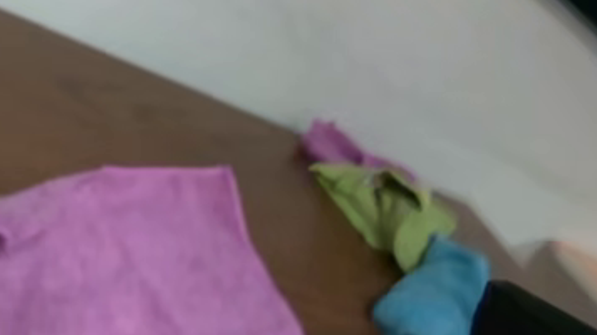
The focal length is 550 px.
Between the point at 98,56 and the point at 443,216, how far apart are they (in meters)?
0.498

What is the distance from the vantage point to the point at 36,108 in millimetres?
453

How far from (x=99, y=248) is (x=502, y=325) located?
13.57 inches

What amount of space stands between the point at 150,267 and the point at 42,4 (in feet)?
1.180

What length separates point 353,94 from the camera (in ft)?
2.791

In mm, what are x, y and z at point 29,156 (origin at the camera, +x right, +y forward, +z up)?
(-213, 406, 8)

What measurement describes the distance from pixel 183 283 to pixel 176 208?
0.281ft

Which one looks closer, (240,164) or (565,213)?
(240,164)

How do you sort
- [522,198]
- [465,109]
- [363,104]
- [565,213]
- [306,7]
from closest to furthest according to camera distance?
1. [306,7]
2. [363,104]
3. [465,109]
4. [522,198]
5. [565,213]

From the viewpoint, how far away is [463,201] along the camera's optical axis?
3.720 ft

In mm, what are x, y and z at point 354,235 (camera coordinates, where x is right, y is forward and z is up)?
(65, 696, -82)

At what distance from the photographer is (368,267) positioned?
25.75 inches

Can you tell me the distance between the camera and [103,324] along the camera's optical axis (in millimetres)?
346

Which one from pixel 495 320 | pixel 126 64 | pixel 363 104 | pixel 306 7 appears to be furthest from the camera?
pixel 363 104

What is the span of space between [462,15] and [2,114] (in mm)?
657

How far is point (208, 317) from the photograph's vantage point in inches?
16.38

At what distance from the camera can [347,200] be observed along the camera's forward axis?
28.48 inches

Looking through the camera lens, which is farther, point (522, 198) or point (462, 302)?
point (522, 198)

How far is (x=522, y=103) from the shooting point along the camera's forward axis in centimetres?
100.8

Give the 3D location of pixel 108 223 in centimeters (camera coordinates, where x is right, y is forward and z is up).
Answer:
(-14.8, 41.1, -4.4)

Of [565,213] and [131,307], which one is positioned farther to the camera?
[565,213]

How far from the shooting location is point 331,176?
0.734 metres

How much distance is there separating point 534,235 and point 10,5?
3.848 feet
